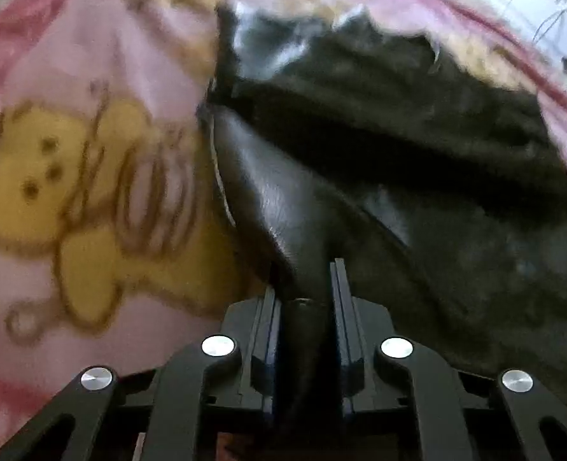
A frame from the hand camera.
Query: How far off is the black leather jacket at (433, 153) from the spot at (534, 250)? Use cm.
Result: 13.2 centimetres
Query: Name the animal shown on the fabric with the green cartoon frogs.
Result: The cartoon figures on the fabric are yellow bears, not green frogs.
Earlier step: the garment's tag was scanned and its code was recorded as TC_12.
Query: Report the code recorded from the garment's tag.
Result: TC_12
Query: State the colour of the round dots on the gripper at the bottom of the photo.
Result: The round dots on the gripper are white.
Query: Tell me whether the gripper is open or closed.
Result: The gripper looks open, with its jaws spread apart.
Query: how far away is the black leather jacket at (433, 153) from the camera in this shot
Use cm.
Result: 31.5 centimetres
